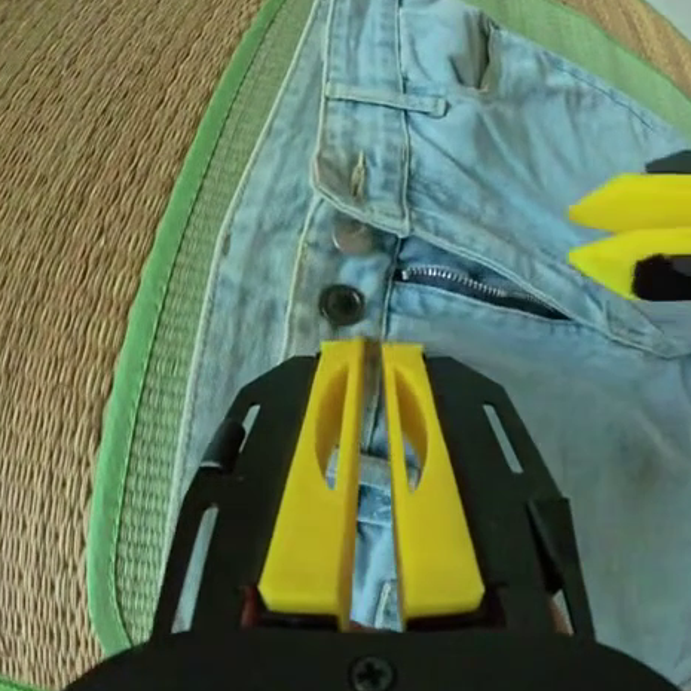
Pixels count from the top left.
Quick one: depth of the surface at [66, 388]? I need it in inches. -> The camera is 8.9 in from the surface at [66, 388].
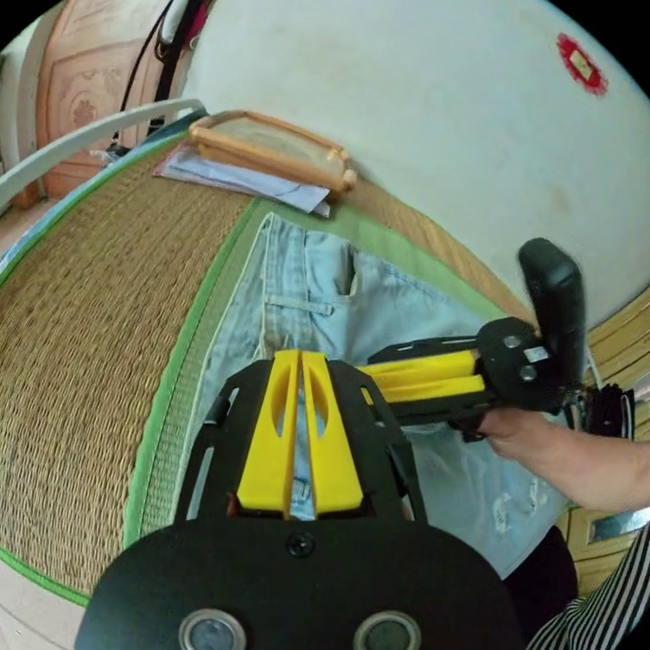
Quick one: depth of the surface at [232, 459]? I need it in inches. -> The camera is 2.5 in from the surface at [232, 459].
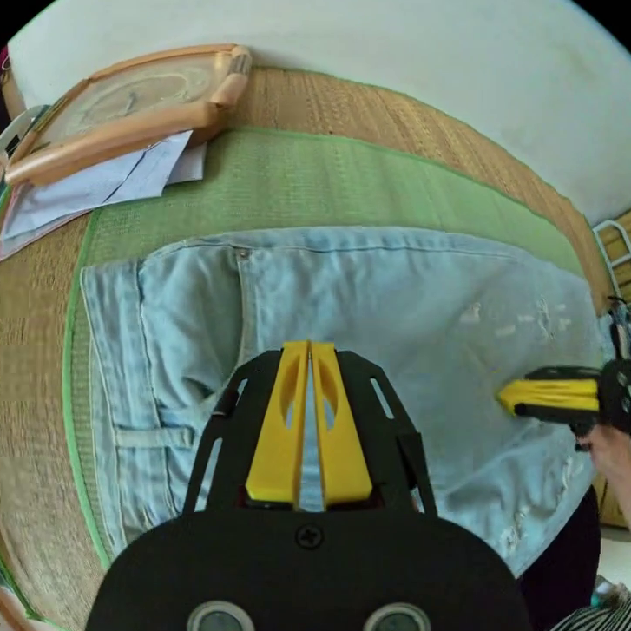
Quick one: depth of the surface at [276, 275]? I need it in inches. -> The camera is 10.4 in from the surface at [276, 275].
